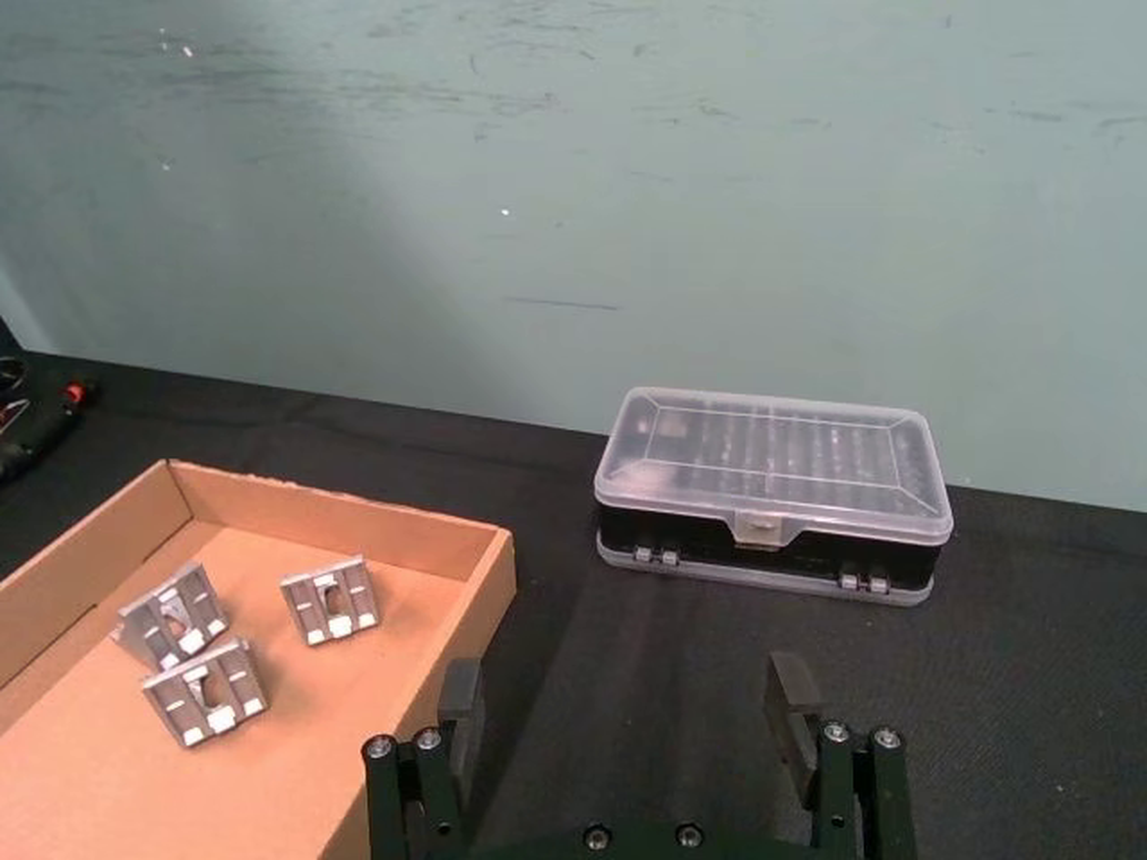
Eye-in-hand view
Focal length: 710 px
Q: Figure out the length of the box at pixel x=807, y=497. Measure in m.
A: 0.156 m
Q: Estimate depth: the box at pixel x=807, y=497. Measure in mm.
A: 315 mm
